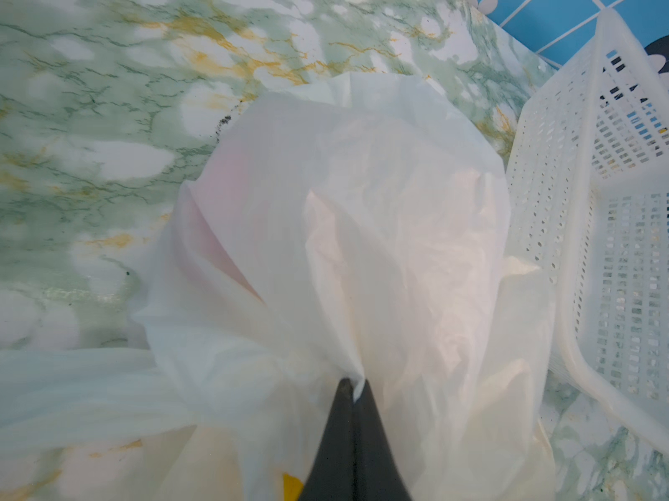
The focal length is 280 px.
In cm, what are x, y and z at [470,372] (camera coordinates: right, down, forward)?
(4.3, 3.5, 8.7)

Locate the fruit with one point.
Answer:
(292, 487)

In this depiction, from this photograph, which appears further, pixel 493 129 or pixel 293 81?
pixel 493 129

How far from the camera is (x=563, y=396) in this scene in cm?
30.9

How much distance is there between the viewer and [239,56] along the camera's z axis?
8.01 inches

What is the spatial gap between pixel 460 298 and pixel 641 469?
1.673ft

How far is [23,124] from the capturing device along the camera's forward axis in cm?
15.5

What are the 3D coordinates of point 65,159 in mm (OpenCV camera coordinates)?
(-147, -47, 161)

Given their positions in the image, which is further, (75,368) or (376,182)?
(75,368)

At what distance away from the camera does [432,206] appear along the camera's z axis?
0.297 feet

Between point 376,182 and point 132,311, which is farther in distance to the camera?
point 132,311

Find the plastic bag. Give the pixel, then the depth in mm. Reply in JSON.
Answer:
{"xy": [367, 217], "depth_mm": 88}

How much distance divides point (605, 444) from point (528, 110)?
38.8 centimetres

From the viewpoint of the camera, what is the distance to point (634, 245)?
336mm

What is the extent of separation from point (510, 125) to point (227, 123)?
1.077ft

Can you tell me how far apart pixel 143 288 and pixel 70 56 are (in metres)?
0.131

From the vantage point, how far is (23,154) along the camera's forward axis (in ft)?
0.507

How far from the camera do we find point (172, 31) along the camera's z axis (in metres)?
0.187

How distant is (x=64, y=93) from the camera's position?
6.40 inches
